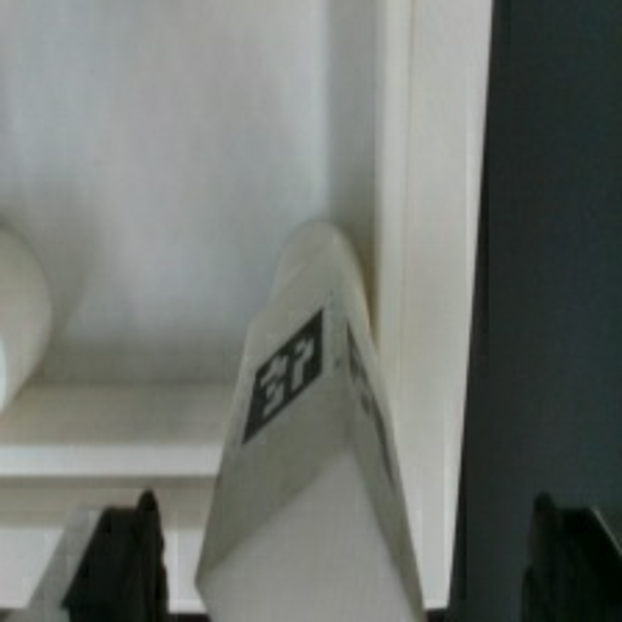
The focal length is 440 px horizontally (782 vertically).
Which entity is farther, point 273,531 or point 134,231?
point 134,231

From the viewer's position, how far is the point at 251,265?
6.32 inches

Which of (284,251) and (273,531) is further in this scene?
(284,251)

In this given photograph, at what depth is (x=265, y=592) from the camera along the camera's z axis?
0.075 m

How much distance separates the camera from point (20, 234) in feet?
0.520

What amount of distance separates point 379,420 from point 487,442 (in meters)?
0.093

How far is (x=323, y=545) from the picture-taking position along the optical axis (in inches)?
2.86

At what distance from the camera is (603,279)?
161mm

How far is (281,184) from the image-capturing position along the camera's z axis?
0.154 meters

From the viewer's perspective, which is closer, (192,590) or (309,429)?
(309,429)

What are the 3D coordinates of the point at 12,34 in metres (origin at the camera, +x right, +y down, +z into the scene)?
(-0.100, -0.051, 0.145)

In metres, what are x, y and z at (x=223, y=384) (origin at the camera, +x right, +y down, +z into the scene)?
(-0.035, 0.017, 0.169)

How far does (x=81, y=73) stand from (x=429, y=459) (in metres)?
0.137

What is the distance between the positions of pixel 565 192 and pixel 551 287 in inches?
0.79

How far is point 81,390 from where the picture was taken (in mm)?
168

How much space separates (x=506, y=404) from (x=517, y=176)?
5.1cm

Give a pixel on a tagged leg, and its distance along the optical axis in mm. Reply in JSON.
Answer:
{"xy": [312, 445], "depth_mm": 77}

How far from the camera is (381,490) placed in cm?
8.2
